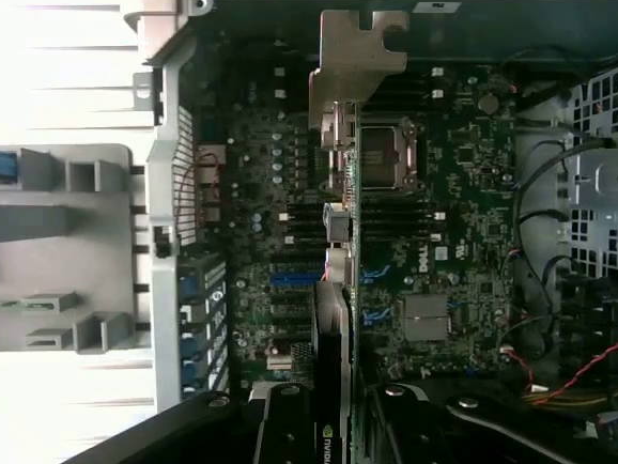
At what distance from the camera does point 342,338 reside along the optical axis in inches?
5.22

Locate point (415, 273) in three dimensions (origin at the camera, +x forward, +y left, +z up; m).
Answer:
(0.415, -0.105, -0.041)

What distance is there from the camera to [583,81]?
40.2cm

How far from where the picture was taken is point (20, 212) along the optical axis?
35.0cm

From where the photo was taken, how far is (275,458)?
0.249 ft

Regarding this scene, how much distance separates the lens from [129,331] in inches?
16.98

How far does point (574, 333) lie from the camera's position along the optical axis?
358mm

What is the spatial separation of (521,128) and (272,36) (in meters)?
0.26

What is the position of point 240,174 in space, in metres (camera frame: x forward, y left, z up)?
(0.406, 0.066, 0.055)

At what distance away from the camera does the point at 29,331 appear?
1.399 ft

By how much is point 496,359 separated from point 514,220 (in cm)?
14.2

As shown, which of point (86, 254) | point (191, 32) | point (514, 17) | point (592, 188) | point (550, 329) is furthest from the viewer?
point (86, 254)

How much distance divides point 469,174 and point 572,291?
140 mm

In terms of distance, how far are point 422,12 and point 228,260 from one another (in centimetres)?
27.0

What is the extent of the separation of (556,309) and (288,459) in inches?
15.73

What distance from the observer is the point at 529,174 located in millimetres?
416

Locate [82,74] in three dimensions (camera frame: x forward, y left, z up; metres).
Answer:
(0.419, 0.225, 0.157)

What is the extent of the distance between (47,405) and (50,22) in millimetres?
388

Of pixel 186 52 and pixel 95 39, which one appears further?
pixel 95 39

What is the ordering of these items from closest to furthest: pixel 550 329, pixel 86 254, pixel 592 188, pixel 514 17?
pixel 514 17 → pixel 592 188 → pixel 550 329 → pixel 86 254

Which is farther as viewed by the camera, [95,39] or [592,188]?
[95,39]

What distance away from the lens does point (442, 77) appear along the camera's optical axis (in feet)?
1.31
